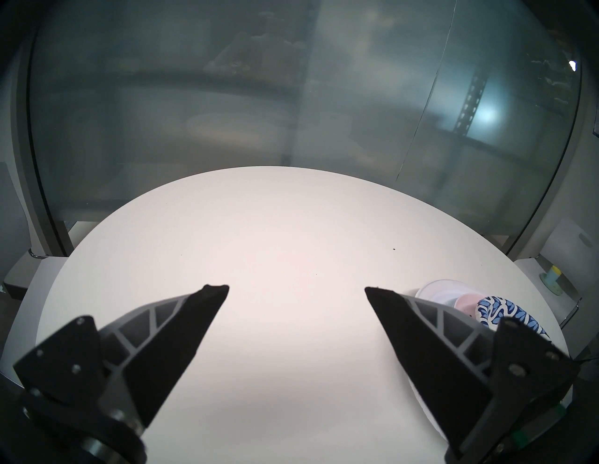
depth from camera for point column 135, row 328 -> About 66mm from the camera.
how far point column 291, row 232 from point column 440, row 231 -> About 388mm.
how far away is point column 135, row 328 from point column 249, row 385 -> Somewhere around 173mm.
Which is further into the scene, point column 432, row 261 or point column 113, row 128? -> The farther one is point column 113, row 128.
